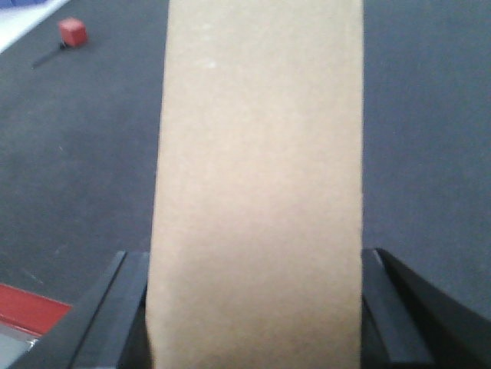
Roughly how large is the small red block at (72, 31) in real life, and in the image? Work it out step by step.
True span ≈ 4.7 cm
Endpoints: (61, 35), (85, 28)
Apparent span = √((85 - 61)² + (35 - 28)²) = 25 px
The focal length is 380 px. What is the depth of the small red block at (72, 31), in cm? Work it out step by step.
Distance from the camera = focal length × true span / apparent span = 380 × 4.7 / 25 = 71.4 cm
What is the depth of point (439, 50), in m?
0.59
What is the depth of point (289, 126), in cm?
8.1
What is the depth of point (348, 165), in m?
0.08
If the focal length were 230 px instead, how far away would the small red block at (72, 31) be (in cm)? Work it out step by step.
Distance from the camera = focal length × true span / apparent span = 230 × 4.7 / 25 = 43.2 cm
